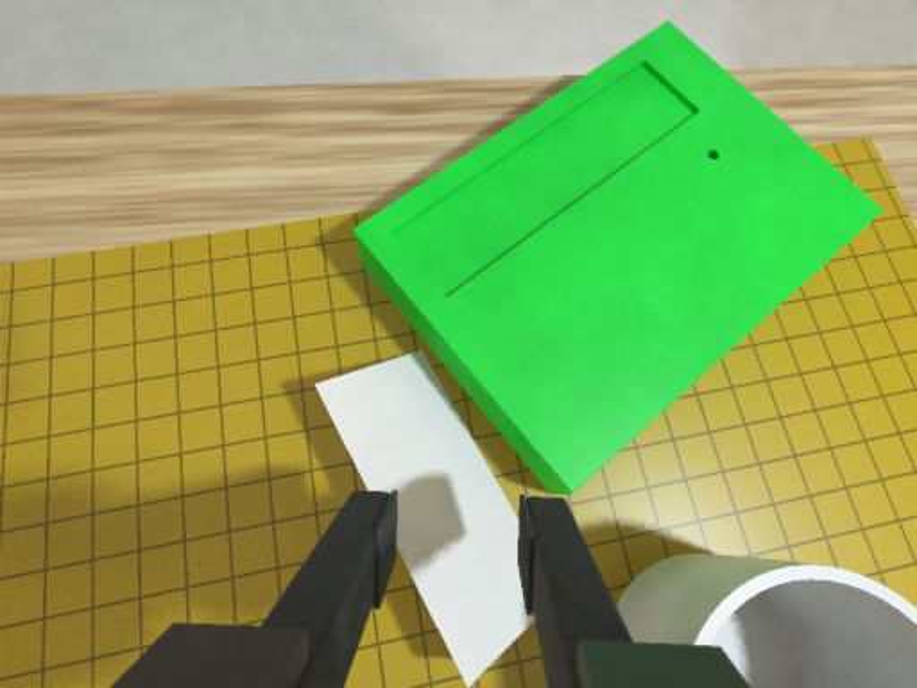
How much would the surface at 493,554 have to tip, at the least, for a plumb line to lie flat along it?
57 degrees
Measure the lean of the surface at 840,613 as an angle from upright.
3 degrees
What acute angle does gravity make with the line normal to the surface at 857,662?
87 degrees
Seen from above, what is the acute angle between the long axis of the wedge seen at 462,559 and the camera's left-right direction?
60 degrees
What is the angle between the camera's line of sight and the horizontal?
73 degrees
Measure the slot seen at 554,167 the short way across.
4 centimeters
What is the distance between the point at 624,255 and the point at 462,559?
15 centimeters
